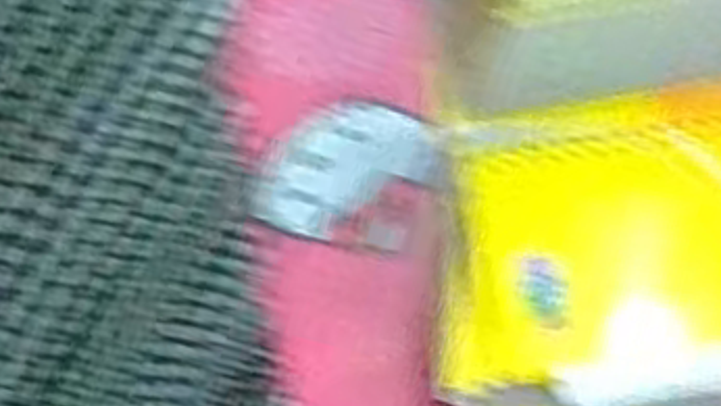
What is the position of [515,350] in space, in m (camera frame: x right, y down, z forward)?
(0.043, 0.041, 0.376)

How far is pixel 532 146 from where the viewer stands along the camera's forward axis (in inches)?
16.09

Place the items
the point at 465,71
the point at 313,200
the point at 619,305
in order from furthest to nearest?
the point at 313,200 → the point at 465,71 → the point at 619,305

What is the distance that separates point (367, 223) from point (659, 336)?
20.5cm

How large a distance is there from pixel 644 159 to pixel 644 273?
0.04 metres

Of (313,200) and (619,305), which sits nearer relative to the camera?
(619,305)

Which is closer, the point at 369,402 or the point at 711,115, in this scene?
the point at 711,115

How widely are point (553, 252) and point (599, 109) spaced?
0.06 meters

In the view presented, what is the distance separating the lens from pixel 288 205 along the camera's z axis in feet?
1.83

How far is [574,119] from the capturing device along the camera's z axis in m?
0.41

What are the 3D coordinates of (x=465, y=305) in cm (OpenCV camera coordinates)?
(3.0, 2.9, 38.6)

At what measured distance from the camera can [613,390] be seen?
0.36 metres

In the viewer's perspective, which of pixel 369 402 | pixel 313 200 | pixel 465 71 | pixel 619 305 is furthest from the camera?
pixel 313 200

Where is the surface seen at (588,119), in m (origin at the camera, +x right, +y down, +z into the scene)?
(0.069, -0.025, 0.415)

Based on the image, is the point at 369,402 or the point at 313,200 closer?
the point at 369,402

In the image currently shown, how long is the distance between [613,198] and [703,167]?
0.03 meters

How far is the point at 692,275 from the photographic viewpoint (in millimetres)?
378

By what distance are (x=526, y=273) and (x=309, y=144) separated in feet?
0.71

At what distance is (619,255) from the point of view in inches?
15.16

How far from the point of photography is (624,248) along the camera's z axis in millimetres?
386

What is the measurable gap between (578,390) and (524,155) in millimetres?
80

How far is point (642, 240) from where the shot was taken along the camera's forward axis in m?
0.39

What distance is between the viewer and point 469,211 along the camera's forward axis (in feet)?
1.31
